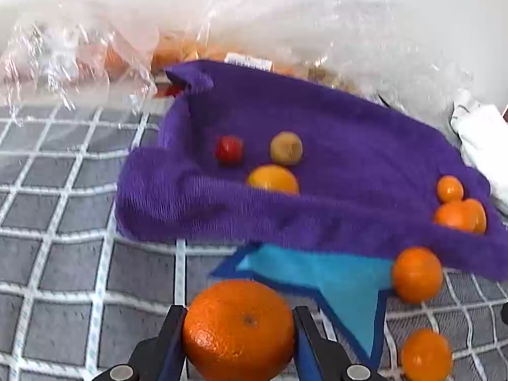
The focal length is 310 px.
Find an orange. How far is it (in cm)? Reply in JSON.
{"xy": [239, 325], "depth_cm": 9.7}
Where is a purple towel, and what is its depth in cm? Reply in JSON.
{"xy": [370, 166], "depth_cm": 28.2}
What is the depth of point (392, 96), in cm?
35.0
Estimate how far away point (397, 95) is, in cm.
35.1
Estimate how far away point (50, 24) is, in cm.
22.3
